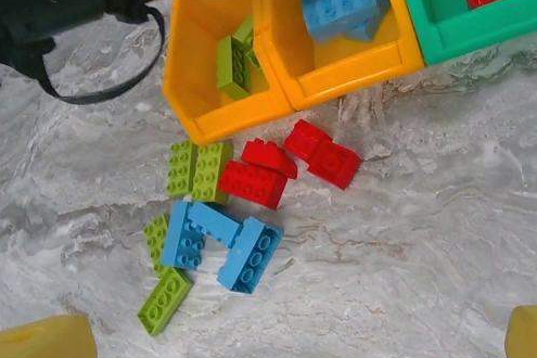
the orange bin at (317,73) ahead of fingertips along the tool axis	30 cm
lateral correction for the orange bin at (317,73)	right
